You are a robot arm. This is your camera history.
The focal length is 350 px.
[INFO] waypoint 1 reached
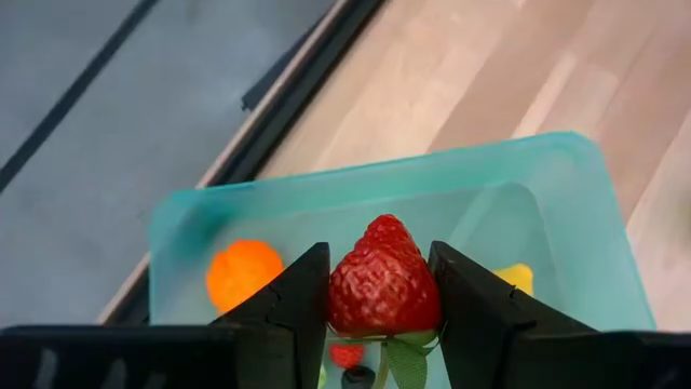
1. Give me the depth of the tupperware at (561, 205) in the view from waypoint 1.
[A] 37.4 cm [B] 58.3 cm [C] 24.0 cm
C
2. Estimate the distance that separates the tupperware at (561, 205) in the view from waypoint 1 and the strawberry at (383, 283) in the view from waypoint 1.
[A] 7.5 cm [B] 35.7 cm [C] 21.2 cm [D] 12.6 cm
C
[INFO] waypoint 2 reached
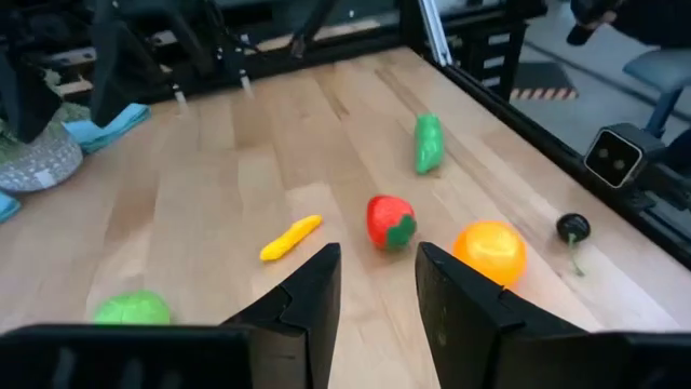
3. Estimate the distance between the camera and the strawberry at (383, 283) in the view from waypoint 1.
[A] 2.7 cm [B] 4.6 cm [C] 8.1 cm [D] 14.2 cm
C
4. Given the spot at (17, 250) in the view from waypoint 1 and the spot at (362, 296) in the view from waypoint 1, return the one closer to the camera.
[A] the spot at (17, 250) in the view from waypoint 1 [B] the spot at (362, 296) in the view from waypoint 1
B
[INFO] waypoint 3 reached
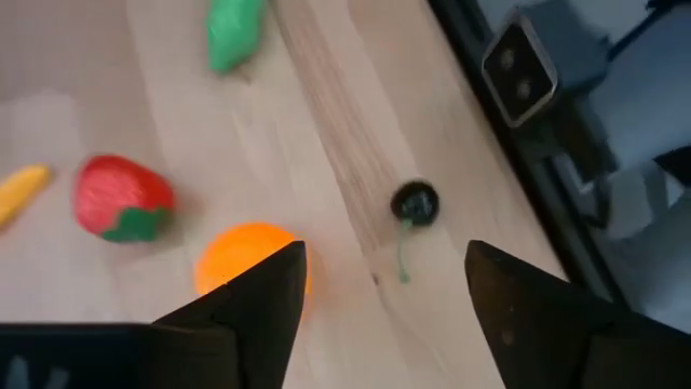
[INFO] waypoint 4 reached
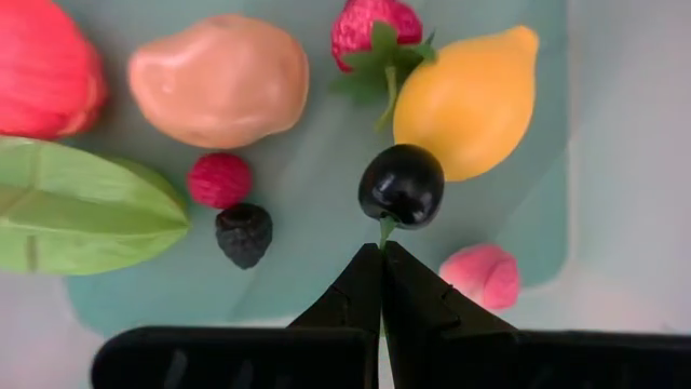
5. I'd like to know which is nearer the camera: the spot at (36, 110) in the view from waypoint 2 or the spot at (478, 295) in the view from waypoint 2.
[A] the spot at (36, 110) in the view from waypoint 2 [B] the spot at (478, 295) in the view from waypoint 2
B
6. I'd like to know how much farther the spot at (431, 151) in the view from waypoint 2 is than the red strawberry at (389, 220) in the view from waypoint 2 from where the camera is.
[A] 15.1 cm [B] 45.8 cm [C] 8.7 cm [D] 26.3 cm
C
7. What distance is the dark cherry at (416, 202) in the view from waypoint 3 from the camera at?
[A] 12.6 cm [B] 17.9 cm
B
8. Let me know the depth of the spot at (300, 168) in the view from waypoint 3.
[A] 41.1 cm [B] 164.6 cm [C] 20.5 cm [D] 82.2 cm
C
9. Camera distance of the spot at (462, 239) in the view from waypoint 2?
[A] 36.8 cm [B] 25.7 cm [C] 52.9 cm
B
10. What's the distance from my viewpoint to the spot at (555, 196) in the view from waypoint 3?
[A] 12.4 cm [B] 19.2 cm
B
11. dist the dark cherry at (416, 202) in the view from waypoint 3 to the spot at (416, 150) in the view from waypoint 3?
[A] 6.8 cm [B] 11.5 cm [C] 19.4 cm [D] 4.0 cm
D
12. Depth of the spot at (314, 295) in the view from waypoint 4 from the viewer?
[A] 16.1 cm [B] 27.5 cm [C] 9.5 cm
A
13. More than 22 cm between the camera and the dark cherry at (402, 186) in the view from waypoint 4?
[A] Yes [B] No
B
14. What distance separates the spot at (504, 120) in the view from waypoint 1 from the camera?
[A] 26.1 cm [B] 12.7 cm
A
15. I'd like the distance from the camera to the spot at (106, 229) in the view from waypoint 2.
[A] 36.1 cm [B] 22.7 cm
A
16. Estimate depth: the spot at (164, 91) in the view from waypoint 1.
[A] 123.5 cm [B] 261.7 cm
A
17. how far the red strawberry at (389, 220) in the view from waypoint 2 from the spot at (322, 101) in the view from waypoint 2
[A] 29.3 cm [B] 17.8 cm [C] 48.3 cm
A
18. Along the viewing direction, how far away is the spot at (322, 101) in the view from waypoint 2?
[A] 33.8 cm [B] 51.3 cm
B
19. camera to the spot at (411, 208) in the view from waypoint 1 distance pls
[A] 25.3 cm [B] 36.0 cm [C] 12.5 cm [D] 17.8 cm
A
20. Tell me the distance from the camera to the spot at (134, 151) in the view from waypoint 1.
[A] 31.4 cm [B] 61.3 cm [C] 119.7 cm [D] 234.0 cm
C
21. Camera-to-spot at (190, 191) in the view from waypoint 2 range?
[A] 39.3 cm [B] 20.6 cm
A
